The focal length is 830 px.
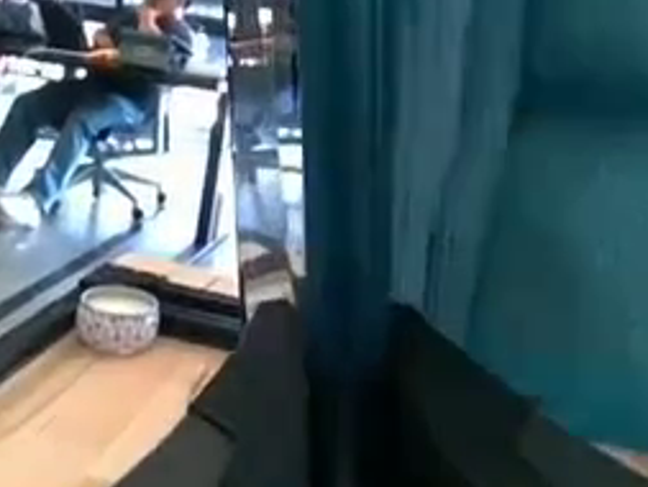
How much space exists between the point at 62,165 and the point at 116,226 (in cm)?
34.4

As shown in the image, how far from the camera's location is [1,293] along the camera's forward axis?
267.9cm

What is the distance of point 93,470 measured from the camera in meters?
0.47

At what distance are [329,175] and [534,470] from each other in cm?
3.5

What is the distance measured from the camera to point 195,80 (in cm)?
340.8

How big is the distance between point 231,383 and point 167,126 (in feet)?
11.72

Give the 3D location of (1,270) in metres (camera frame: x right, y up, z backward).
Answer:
(-1.145, -0.095, -2.877)

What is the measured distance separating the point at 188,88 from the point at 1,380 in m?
3.03

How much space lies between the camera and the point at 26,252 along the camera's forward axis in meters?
3.09

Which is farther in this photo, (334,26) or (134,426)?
(134,426)

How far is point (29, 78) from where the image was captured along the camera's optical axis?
139.21 inches

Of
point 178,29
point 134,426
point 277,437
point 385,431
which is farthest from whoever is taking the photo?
point 178,29

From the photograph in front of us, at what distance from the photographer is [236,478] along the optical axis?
0.06 metres

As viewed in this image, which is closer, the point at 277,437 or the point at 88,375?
the point at 277,437

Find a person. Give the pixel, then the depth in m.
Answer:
[83, 98], 3.427 m

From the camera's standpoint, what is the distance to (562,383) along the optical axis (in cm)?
13.5

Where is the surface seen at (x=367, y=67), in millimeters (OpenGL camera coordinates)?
(4, 18, -83)

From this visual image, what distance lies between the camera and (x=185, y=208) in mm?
3581
